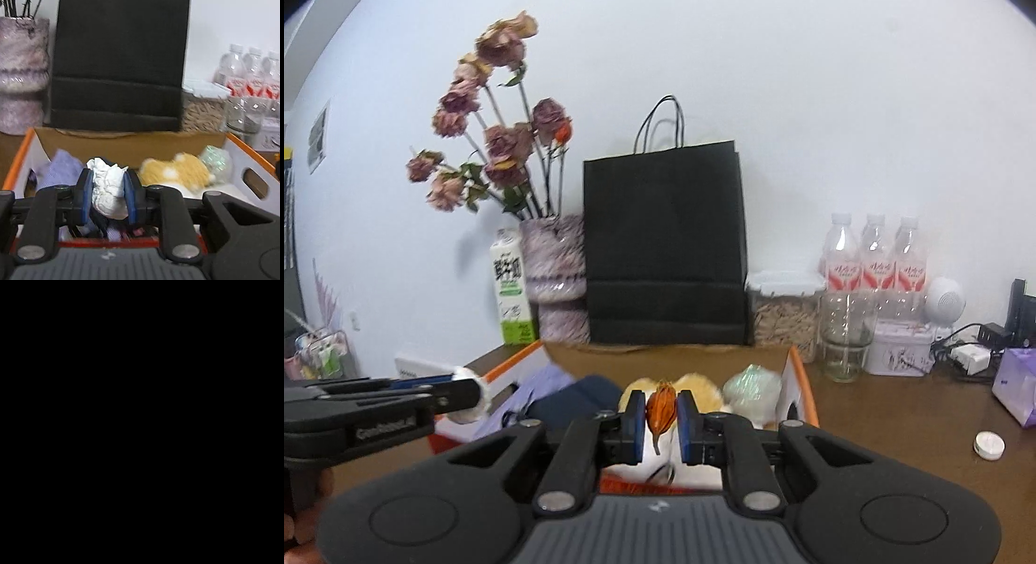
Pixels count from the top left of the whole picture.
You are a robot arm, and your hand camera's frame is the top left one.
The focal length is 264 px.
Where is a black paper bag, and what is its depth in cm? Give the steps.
Pixel: (120, 54)
Endpoints: (53, 51), (185, 61)
Size in the image = sqrt((185 - 53)^2 + (61 - 51)^2) = 132 px
Actual size ≈ 25.5 cm
Distance = focal length * actual size / size in the image = 264 * 25.5 / 132 = 51.0 cm
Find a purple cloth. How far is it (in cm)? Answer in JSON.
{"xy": [59, 169], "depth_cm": 31.3}
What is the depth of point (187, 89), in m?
0.516
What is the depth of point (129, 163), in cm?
42.4
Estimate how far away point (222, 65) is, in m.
0.600
